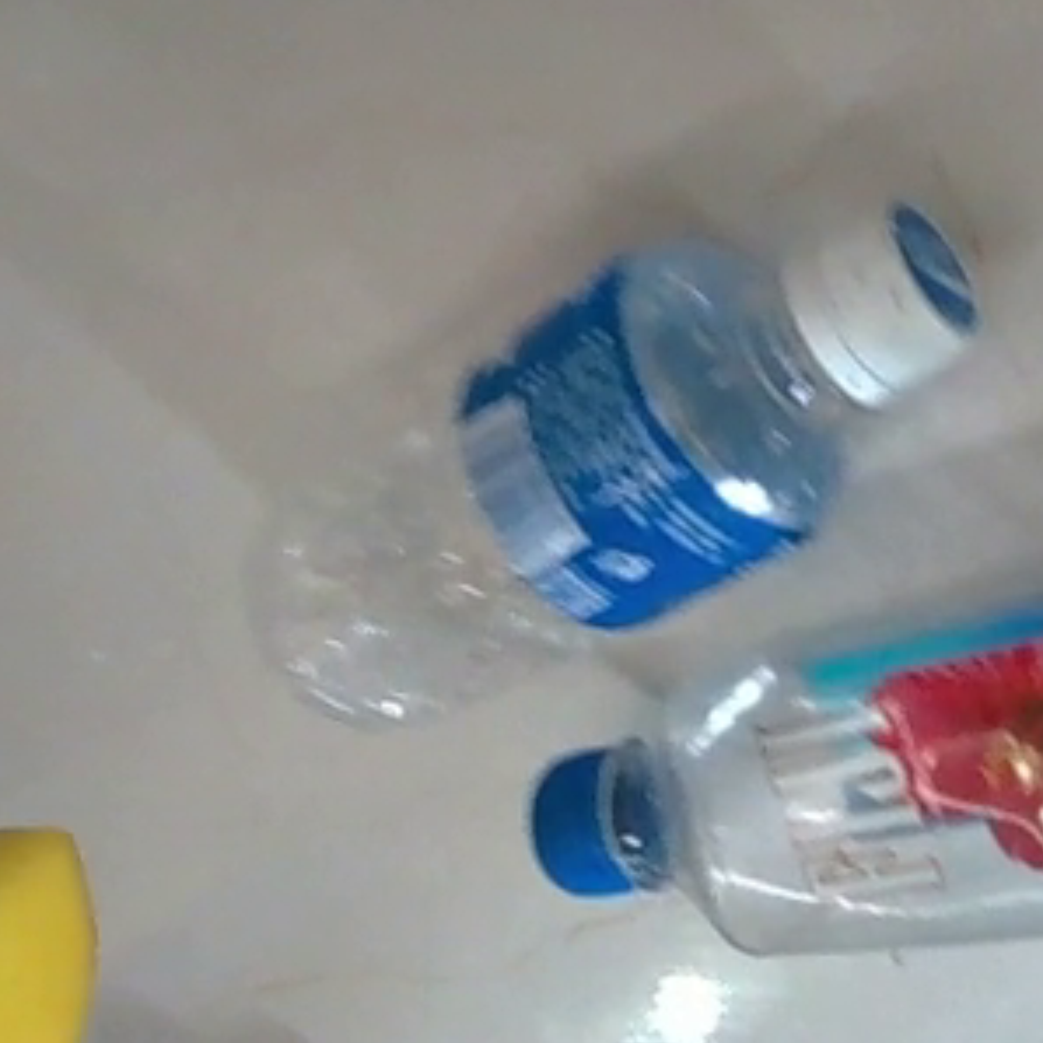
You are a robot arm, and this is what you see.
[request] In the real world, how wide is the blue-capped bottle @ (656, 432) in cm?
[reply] Roughly 5.8 centimeters.
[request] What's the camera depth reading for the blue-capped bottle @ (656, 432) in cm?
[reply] 23.0 centimeters from the camera.
